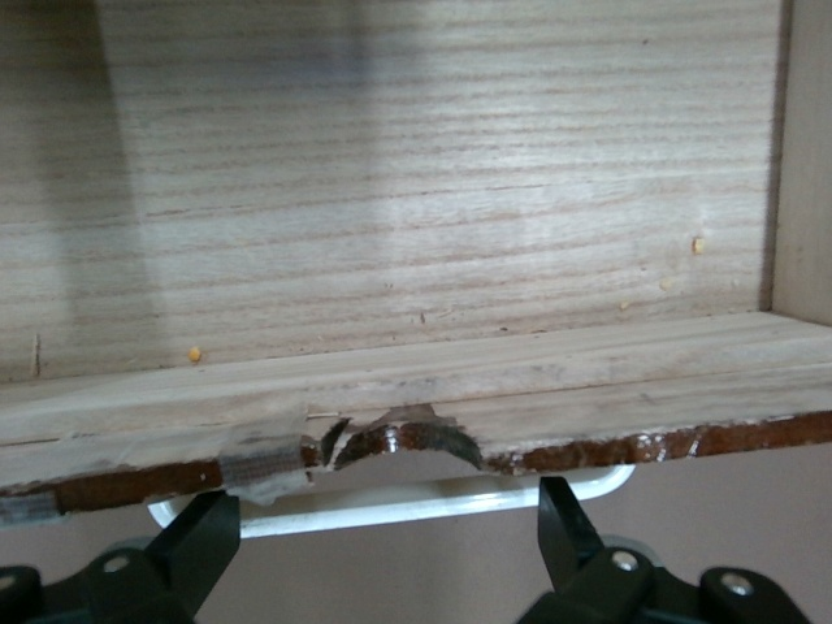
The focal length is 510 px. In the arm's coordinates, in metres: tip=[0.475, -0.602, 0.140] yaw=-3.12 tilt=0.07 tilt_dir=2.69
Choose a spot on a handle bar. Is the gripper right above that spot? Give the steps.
Handle bar: pixel (390, 502)
Spot straight below the gripper: (388, 457)
Error right in the image ≈ 0.001 m
Error up in the image ≈ -0.009 m
Image right, in the arm's axes = (cos(yaw), sin(yaw)) = (cos(-3.12), sin(-3.12)) = (-1.000, -0.022)
Image up, in the arm's axes = (-sin(yaw), cos(yaw)) = (0.022, -1.000)
Move = error right × image right + error up × image up = 0.001 × (-1.000, -0.022) + (-0.009) × (0.022, -1.000) = (-0.001, 0.009) m
Target = tip + move = (0.475, -0.602) + (-0.001, 0.009) = (0.474, -0.593) m
Length of the move = √((-0.001)² + 0.009²) = 0.009 m
Lined up (within 0.02 m)? 0.009 < 0.02, so yes
